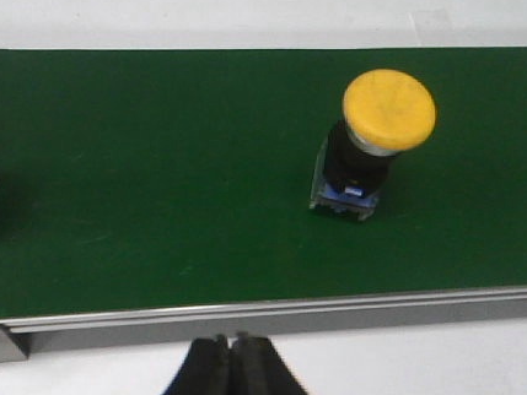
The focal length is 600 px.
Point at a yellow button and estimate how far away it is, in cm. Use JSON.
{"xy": [388, 107], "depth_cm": 23.8}
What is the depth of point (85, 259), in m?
0.281
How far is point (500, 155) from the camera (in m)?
0.329
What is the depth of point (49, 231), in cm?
28.4
